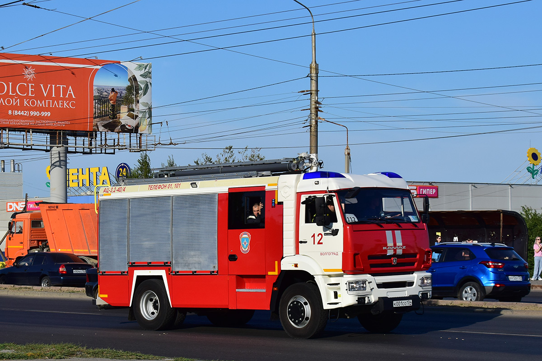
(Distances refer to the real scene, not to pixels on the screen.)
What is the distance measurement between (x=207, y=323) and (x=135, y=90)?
40034 mm

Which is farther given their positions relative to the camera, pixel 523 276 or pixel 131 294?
pixel 523 276

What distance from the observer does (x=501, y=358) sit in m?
9.61

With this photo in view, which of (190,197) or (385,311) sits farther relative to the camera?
(190,197)

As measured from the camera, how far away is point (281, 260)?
1201 cm

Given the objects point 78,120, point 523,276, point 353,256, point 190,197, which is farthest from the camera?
point 78,120

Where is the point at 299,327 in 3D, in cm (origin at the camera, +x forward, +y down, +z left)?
(1167, 244, -48)

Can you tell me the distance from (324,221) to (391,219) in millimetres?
1314

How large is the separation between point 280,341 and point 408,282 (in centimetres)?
239

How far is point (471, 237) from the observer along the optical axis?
28375 millimetres

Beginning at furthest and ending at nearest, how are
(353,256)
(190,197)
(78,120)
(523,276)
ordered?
(78,120) > (523,276) > (190,197) > (353,256)

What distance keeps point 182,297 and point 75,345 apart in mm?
2956

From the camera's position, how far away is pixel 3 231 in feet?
246

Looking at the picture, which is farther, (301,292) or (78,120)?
(78,120)

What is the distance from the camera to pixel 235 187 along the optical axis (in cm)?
1277

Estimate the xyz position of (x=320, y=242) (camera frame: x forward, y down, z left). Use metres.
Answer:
(11.58, 1.02, -0.82)

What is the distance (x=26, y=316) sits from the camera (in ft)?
55.0

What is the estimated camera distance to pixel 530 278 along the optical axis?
28234 mm

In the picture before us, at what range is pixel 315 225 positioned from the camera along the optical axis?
1168 cm

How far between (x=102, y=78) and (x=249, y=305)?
41.1m

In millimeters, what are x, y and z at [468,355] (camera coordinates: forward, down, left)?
(9852, 2461, -2765)

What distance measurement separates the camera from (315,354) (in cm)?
1011

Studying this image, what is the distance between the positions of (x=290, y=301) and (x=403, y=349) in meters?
2.10
